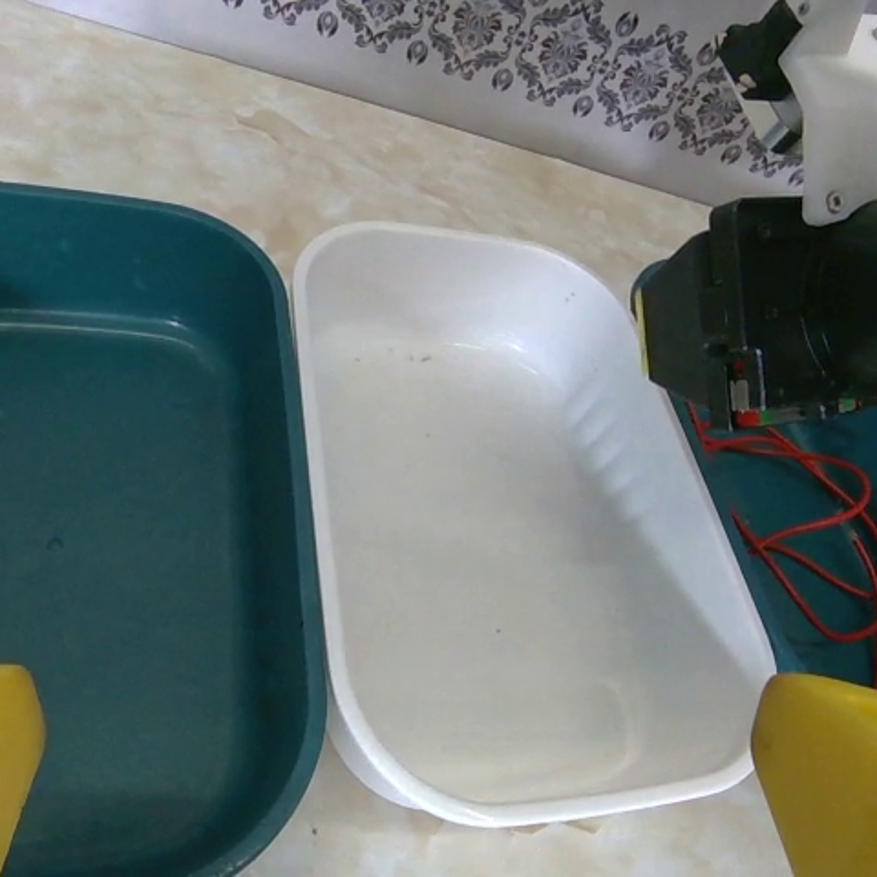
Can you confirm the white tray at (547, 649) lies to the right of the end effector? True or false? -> true
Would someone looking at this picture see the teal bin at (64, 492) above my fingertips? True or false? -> true
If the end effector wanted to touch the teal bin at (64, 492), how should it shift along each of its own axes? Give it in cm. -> left by 12.9 cm, down by 6.7 cm and forward by 17.1 cm
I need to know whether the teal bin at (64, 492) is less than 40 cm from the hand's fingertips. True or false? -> true
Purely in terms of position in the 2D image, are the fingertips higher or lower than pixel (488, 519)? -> lower
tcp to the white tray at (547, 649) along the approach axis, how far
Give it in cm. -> ~16.5 cm
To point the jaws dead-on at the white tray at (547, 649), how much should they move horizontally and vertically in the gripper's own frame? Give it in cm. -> right by 6.3 cm and down by 13.8 cm
